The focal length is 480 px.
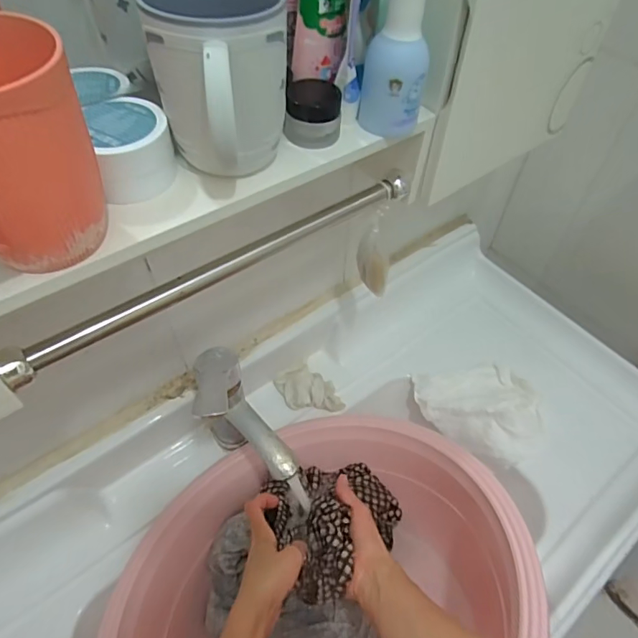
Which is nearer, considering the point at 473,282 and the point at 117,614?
the point at 117,614

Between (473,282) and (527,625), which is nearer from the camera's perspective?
(527,625)

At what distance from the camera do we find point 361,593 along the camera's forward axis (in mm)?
454

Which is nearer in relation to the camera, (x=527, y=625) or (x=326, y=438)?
(x=527, y=625)

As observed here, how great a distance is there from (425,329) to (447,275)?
10.0 centimetres

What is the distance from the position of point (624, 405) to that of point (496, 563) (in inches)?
13.52

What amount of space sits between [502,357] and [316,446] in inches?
12.82

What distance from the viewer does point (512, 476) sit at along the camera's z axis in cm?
62.8

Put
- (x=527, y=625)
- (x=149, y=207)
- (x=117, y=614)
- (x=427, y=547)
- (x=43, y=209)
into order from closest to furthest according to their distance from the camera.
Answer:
(x=43, y=209), (x=149, y=207), (x=527, y=625), (x=117, y=614), (x=427, y=547)

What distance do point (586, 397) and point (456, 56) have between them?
1.751 feet

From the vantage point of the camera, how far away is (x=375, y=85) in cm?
36.1

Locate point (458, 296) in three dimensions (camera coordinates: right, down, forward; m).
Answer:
(0.232, -0.038, 0.782)

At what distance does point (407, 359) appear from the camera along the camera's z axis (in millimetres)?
749

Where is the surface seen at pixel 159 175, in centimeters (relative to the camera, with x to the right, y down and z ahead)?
(-11.1, -10.1, 33.5)

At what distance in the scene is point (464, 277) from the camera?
0.79 meters

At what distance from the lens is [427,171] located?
0.45 m

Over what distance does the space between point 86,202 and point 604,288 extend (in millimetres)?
853

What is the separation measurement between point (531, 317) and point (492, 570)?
0.41 metres

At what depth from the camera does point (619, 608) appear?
1.14 metres

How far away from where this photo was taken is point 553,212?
0.84m

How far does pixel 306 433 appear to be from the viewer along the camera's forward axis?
2.172 feet

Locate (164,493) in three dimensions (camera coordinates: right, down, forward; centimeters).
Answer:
(-19.6, 22.2, 61.8)

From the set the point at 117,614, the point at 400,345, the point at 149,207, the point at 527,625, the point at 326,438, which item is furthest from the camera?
the point at 400,345
